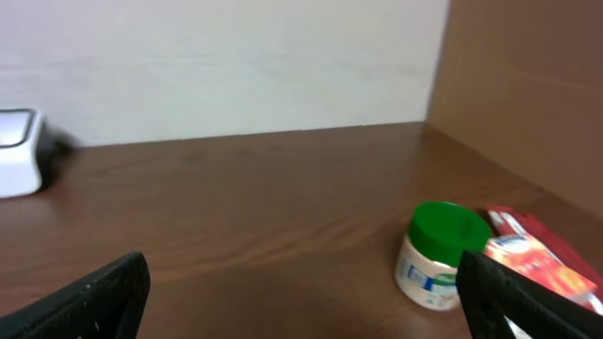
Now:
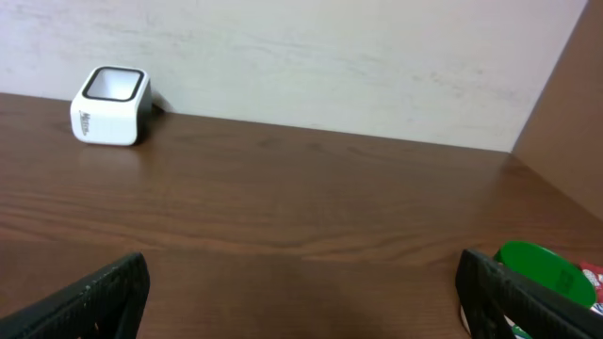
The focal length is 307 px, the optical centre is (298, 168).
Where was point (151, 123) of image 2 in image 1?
[58, 164]
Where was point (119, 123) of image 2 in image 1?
[13, 171]
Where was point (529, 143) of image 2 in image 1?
[437, 110]
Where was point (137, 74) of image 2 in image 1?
[26, 114]
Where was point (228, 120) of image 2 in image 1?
[148, 143]
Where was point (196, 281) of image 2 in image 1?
hidden
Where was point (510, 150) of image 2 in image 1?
[423, 118]
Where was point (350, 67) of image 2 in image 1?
[261, 68]
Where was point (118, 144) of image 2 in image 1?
[17, 195]
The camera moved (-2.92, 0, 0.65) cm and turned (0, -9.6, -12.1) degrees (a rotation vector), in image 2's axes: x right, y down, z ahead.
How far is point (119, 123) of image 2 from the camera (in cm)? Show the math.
In image 1: (13, 171)
Lens distortion: small
Without the rotation = (13, 171) rotated by (0, 9.6, 12.1) degrees = (101, 123)
Shift in x = 101 - 119 = -18 px
Pixels from centre = 101 - 298 = -197 px
Depth = (focal length * move right - pixels from centre * move ahead) / shift = (307 * (-2.92) - (-197) * 0.65) / (-18) = (-896.44 - (-128.05)) / (-18) = -768.39 / (-18) = 42.7 cm
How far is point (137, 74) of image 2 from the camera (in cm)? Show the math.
In image 1: (26, 114)
Lens distortion: small
Without the rotation = (26, 114) rotated by (0, 9.6, 12.1) degrees = (121, 76)
Shift in x = 121 - 137 = -16 px
Pixels from centre = 121 - 298 = -177 px
Depth = (focal length * move right - pixels from centre * move ahead) / shift = (307 * (-2.92) - (-177) * 0.65) / (-16) = (-896.44 - (-115.05)) / (-16) = -781.39 / (-16) = 48.8 cm
